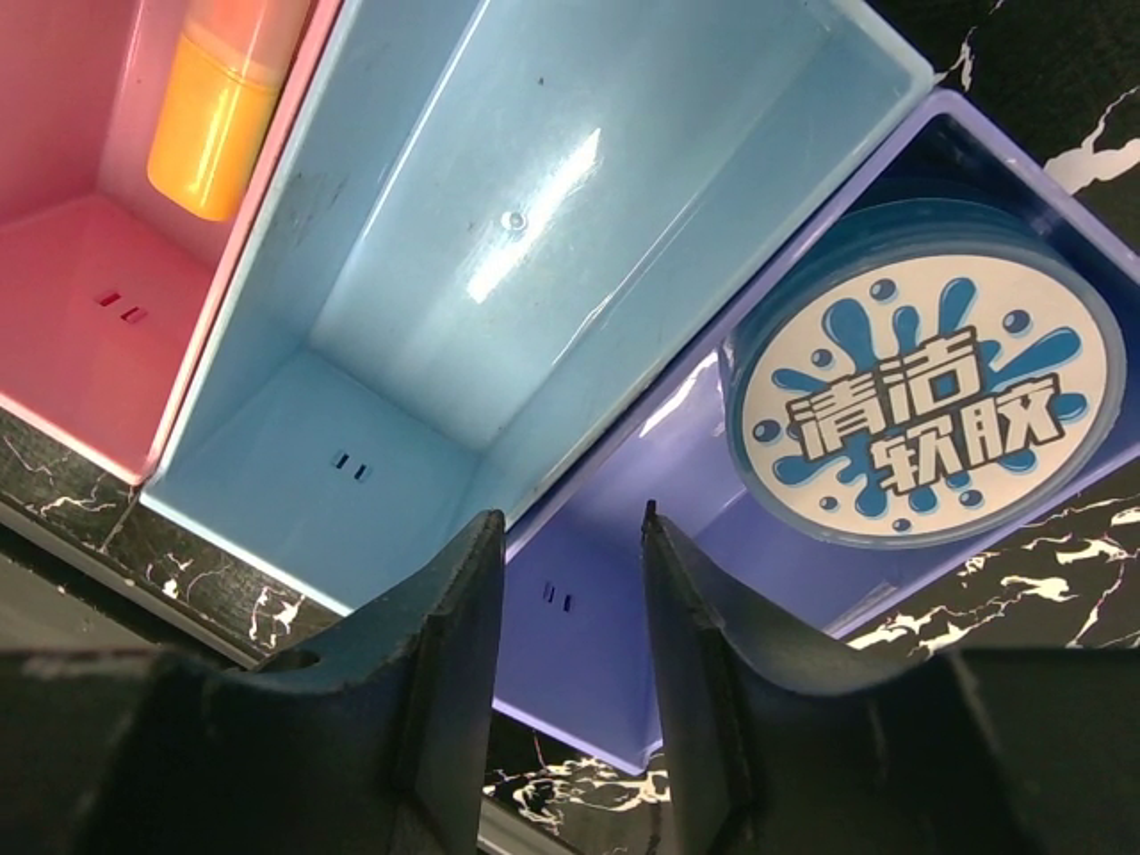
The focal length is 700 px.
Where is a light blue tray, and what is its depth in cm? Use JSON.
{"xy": [524, 191], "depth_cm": 18.1}
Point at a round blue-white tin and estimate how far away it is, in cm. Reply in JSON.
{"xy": [923, 378], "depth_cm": 11.6}
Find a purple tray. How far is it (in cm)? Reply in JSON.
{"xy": [579, 684], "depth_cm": 20.2}
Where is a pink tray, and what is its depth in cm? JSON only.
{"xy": [113, 276], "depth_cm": 18.9}
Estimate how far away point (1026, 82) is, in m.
0.152
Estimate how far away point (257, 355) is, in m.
0.174
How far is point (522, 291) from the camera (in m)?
0.197
